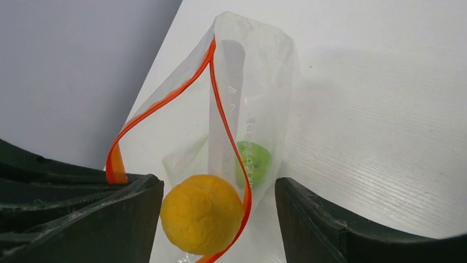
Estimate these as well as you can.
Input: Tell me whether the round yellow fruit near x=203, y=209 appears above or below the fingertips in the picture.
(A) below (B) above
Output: (A)
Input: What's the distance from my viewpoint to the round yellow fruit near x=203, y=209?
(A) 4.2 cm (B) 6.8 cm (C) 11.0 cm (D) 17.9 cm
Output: (D)
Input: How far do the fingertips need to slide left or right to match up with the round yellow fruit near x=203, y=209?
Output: left: 1.0 cm
